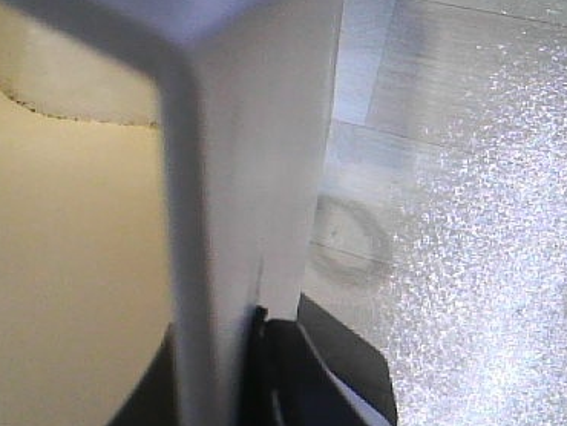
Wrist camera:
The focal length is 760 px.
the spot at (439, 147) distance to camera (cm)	74
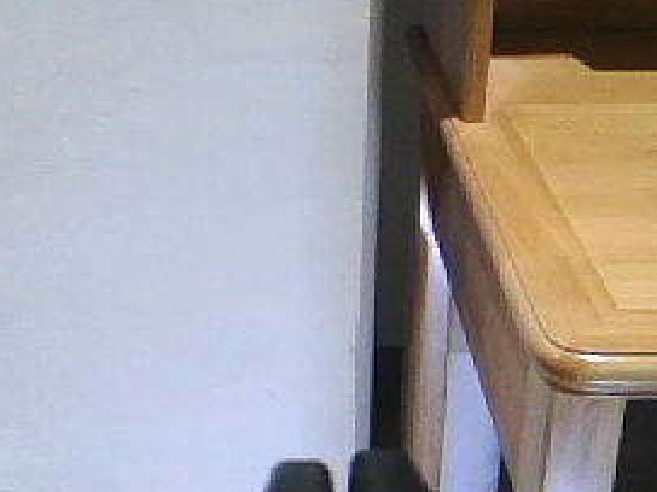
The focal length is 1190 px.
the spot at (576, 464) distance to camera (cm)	59
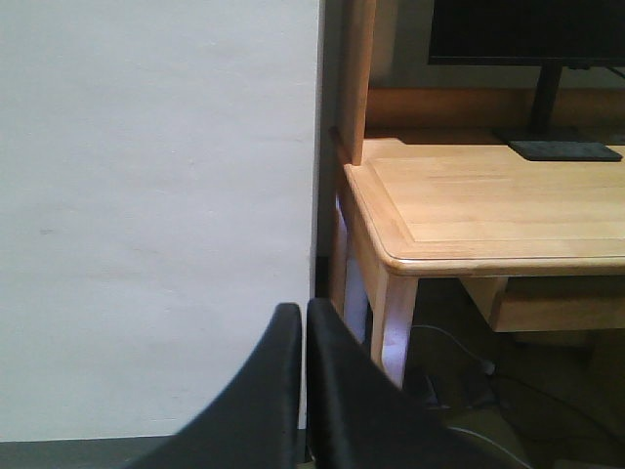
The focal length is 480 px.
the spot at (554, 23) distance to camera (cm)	79
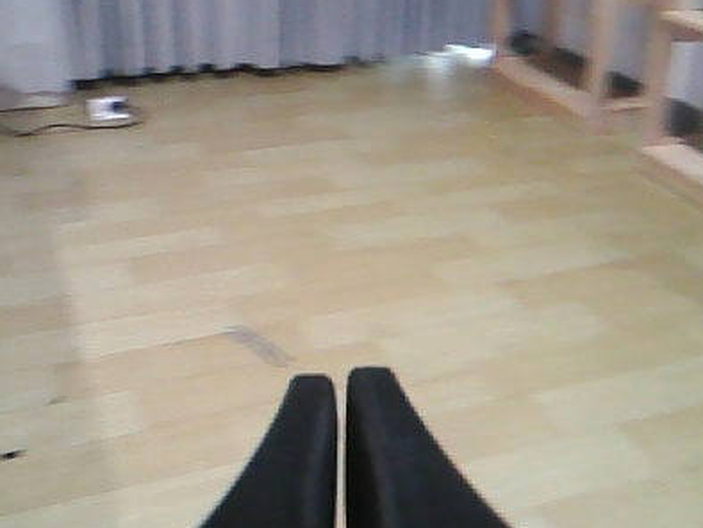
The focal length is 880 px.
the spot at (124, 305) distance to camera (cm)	188
